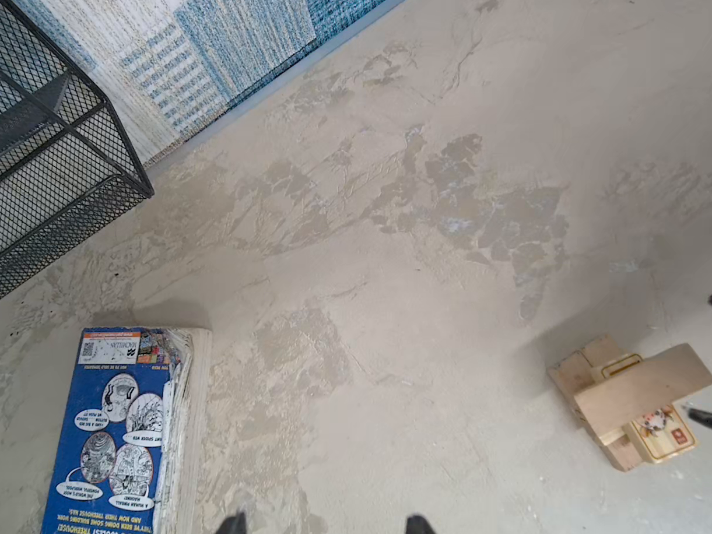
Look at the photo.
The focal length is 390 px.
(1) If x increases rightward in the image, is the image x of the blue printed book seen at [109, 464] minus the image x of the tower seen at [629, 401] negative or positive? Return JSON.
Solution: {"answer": "negative"}
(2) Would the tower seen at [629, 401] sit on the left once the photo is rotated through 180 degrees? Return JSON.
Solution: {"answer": "yes"}
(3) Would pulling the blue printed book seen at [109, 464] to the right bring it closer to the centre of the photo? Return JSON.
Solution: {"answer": "yes"}
